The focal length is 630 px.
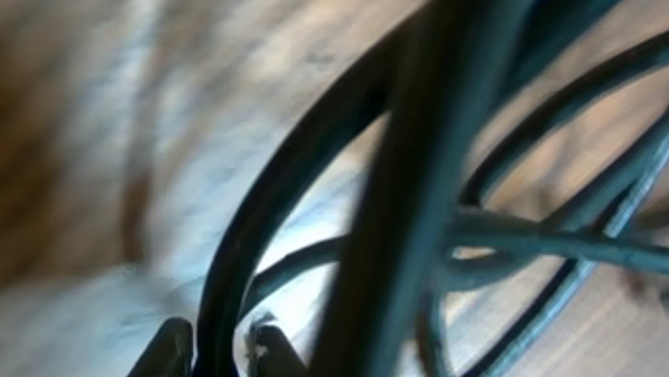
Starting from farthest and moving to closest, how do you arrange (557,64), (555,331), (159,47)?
1. (555,331)
2. (557,64)
3. (159,47)

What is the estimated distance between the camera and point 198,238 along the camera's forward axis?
111mm

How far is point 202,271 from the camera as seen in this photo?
0.114 m

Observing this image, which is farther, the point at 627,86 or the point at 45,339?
the point at 627,86

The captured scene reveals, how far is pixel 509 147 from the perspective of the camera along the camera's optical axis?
14.1 centimetres

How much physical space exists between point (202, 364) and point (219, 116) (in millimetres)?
40

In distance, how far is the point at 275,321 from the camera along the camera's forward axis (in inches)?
4.91

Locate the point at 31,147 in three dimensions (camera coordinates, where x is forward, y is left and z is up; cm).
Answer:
(9.2, 4.7, 0.6)

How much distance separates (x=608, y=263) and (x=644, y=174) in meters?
0.023

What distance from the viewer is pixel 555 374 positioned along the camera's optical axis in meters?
0.173

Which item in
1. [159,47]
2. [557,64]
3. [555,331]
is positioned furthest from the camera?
[555,331]

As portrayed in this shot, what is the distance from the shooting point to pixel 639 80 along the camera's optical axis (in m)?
0.154

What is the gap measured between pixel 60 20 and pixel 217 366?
57 millimetres

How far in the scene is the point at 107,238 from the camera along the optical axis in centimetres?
10.3

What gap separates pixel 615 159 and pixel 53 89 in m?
0.128

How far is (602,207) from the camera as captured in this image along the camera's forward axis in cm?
16.2

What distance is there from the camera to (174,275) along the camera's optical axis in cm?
11.1

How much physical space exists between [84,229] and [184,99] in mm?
27

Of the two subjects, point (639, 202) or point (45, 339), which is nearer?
point (45, 339)

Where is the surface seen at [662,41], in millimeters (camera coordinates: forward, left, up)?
(154, -74, 34)

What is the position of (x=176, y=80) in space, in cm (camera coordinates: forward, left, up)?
(10.0, 2.6, 1.8)

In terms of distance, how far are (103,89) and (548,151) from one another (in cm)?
9.8

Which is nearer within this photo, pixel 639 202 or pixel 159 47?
pixel 159 47
